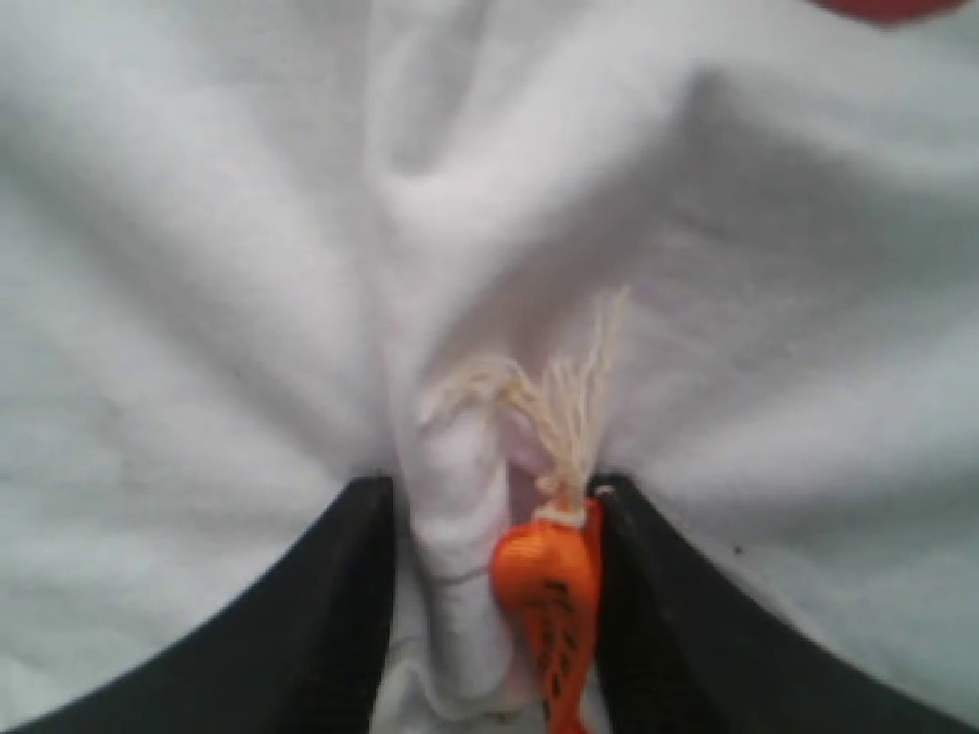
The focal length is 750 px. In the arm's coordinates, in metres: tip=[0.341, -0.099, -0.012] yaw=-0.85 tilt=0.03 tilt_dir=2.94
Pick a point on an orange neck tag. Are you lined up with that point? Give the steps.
Orange neck tag: at (546, 598)
Going straight down, the gripper lands at: (497, 534)
Gap right in the image ≈ 0.007 m
Gap up in the image ≈ 0.003 m
Image right, in the arm's axes = (cos(yaw), sin(yaw)) = (cos(-0.85), sin(-0.85)) = (0.660, -0.751)
Image up, in the arm's axes = (-sin(yaw), cos(yaw)) = (0.751, 0.660)
Move = gap right × image right + gap up × image up = 0.007 × (0.660, -0.751) + 0.003 × (0.751, 0.660) = (0.007, -0.003) m
New position = tip + move = (0.341, -0.099) + (0.007, -0.003) = (0.348, -0.102) m
Distance to move = √(0.007² + (-0.003)²) = 0.008 m
Lined up (within 0.02 m)? 0.008 < 0.02, so yes
